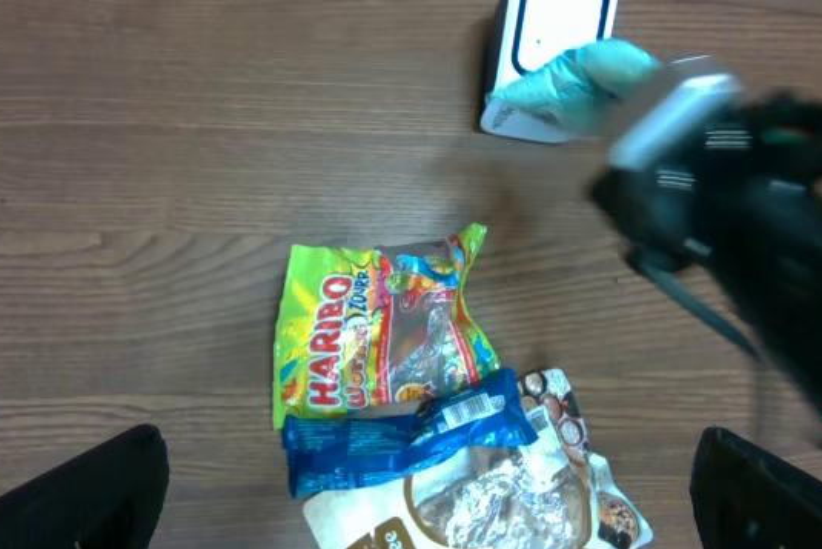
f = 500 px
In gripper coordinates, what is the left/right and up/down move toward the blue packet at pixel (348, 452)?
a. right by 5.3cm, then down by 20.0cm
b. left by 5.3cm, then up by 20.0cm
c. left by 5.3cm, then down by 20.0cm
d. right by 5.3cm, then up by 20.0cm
c

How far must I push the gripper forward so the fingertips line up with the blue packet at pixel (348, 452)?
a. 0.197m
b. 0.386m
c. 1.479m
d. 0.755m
a

